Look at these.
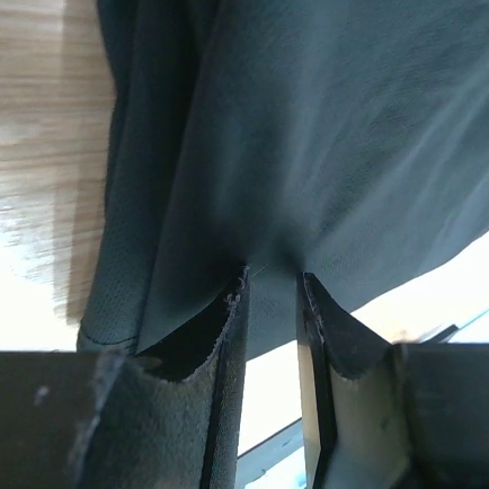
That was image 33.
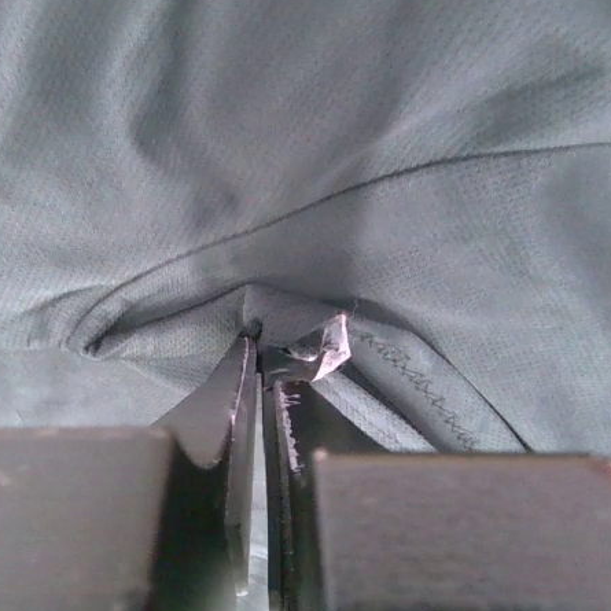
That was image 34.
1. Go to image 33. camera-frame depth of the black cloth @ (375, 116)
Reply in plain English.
From the lens, the black cloth @ (375, 116) is about 14.4 centimetres away.
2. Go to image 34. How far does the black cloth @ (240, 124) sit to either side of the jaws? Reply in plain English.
The left/right displacement of the black cloth @ (240, 124) relative to the tool tip is 0.4 centimetres to the left.
